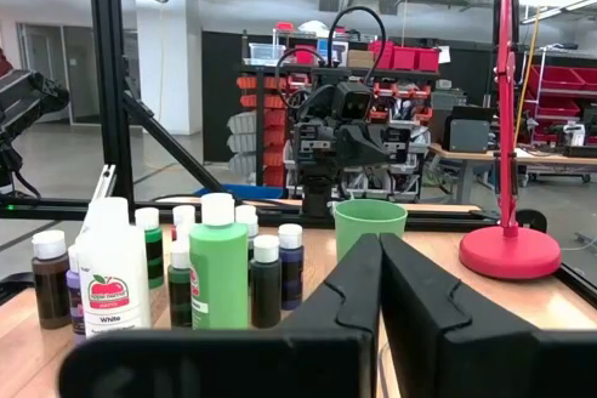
Along the gripper's forward direction, how far do the fingertips have left to the green bottle at (219,236) in centimetres? Roughly is fine.
Answer: 19 centimeters.
how much to nudge the hand left or right for the green bottle at (219,236)
Report lengths in centimetres. Roughly is fine.
Answer: Left: 11 centimeters.
